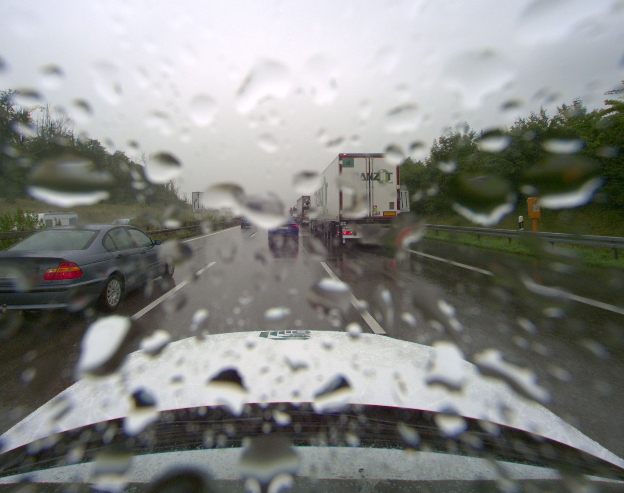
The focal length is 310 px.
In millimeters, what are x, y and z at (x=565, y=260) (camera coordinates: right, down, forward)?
(7607, 330, 10541)

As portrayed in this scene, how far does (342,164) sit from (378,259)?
59.6ft

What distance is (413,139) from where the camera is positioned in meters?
13.0

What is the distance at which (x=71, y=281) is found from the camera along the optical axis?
3.82m

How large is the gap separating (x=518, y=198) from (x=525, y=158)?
2.86m

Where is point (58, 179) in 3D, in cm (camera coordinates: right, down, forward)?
(-6379, -1634, 7068)

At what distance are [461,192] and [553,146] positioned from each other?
7776mm

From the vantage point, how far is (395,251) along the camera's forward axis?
30.1m

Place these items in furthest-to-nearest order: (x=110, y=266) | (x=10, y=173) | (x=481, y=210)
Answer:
(x=10, y=173), (x=481, y=210), (x=110, y=266)

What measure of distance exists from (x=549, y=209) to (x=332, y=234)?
1217 cm

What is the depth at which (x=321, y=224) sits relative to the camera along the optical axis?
1348cm

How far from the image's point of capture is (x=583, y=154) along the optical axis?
1509 centimetres

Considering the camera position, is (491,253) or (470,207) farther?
(470,207)

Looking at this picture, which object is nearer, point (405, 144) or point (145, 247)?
point (145, 247)

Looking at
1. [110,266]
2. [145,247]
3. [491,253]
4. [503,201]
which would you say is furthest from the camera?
[503,201]

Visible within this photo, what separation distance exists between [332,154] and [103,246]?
10080 millimetres

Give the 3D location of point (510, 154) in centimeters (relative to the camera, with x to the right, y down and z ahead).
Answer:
(1193, -569, 2001)

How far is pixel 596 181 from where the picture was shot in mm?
14619

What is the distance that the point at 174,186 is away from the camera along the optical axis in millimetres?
28677

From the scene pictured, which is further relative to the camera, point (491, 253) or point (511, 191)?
point (511, 191)

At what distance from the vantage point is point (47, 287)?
12.1ft

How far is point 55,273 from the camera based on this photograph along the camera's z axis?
3757mm

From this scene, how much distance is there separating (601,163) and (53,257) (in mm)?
18421
